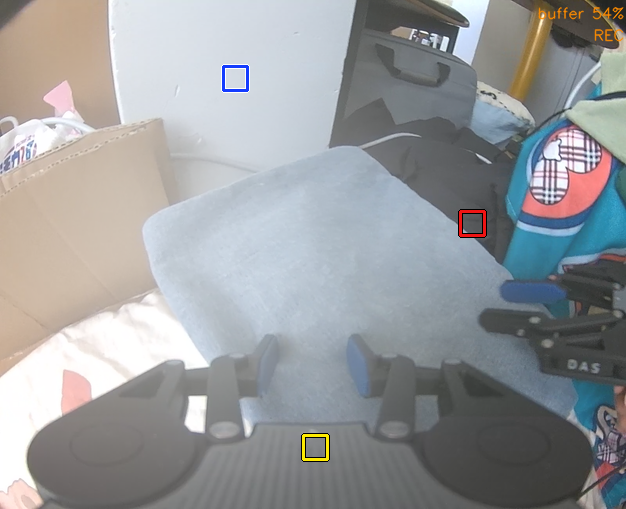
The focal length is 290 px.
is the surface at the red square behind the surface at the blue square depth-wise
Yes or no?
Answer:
yes
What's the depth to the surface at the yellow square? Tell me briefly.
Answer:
Around 0.054 m.
